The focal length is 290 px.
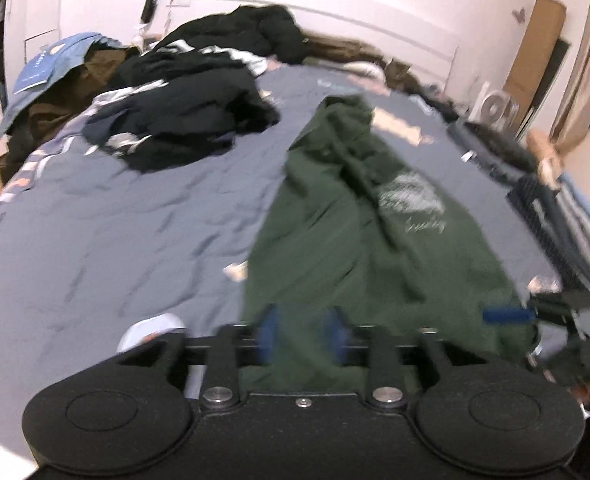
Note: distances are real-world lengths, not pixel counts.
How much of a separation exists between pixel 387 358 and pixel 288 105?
0.798m

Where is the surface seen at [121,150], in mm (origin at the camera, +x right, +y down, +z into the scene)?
(-297, -153, 414)

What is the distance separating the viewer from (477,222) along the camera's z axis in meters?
0.546

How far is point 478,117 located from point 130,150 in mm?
2008

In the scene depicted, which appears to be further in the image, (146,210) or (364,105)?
(364,105)

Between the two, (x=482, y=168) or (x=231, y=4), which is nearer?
(x=482, y=168)

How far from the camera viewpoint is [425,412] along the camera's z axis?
5.0 centimetres

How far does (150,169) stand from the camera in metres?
0.423

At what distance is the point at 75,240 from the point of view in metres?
0.298

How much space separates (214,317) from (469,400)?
0.860 feet

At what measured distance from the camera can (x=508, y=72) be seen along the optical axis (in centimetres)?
151.3

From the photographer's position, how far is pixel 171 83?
1.535 feet

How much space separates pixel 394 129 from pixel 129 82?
0.756m

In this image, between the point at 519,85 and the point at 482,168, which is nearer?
the point at 482,168

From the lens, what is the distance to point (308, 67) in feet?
3.936

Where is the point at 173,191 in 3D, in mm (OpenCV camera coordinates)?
(-180, -72, 400)

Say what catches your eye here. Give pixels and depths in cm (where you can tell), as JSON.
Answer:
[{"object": "grey bedcover", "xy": [122, 218], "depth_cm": 34.3}, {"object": "blue garment", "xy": [45, 67]}]

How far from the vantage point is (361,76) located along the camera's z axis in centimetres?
132.4
